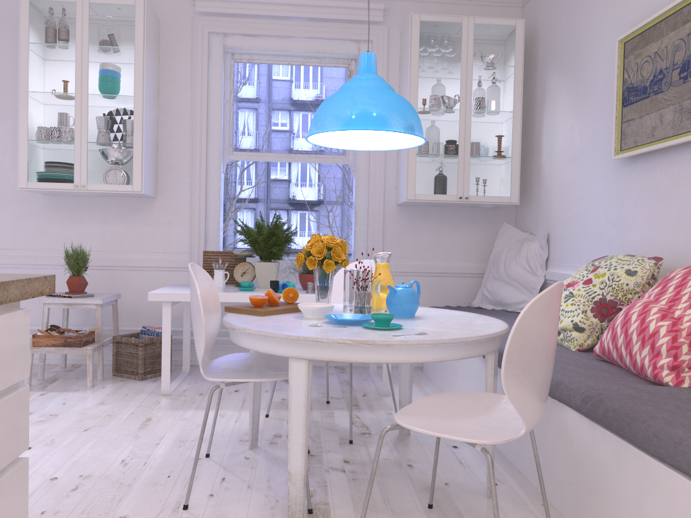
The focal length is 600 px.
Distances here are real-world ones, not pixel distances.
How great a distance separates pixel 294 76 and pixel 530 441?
3314 mm

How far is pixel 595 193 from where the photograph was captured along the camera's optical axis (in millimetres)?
3418

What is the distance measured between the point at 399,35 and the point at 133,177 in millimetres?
2231

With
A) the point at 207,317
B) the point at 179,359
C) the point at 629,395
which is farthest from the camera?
the point at 179,359

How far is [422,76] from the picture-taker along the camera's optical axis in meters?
4.18

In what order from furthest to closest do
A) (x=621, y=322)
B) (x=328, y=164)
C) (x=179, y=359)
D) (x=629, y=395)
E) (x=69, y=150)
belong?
1. (x=328, y=164)
2. (x=179, y=359)
3. (x=69, y=150)
4. (x=621, y=322)
5. (x=629, y=395)

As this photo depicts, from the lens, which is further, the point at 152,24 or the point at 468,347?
the point at 152,24

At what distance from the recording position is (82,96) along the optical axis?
4.00 m

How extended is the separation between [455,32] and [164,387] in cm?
305

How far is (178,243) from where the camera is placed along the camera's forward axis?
4.47 meters

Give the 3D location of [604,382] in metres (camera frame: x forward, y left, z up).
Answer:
(2.00, -0.87, -0.41)

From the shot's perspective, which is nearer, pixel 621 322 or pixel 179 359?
pixel 621 322

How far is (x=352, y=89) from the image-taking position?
264 cm

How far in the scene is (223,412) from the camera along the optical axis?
3.24m

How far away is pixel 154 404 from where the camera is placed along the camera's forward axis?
132 inches

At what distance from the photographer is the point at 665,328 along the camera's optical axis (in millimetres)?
2009

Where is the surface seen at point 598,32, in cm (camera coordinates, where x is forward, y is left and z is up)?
(343, -145, 130)

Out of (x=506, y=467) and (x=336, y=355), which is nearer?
(x=336, y=355)

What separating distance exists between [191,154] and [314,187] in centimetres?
350

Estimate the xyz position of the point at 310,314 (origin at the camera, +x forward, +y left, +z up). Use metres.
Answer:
(2.37, 0.14, -0.22)

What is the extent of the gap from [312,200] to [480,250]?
11.9 feet

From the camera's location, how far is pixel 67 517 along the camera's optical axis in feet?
6.51

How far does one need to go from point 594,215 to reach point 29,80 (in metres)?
3.69
